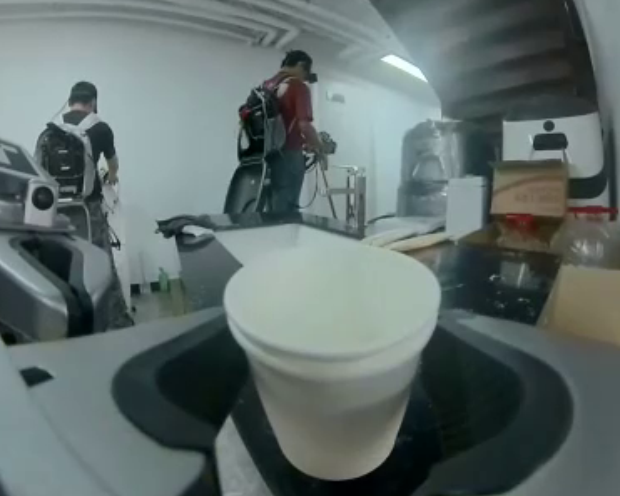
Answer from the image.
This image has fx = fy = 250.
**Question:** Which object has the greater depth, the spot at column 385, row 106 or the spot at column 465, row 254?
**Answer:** The spot at column 385, row 106

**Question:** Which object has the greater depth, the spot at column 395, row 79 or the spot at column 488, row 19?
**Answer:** The spot at column 395, row 79

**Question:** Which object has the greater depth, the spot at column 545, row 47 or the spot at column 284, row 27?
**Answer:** The spot at column 284, row 27

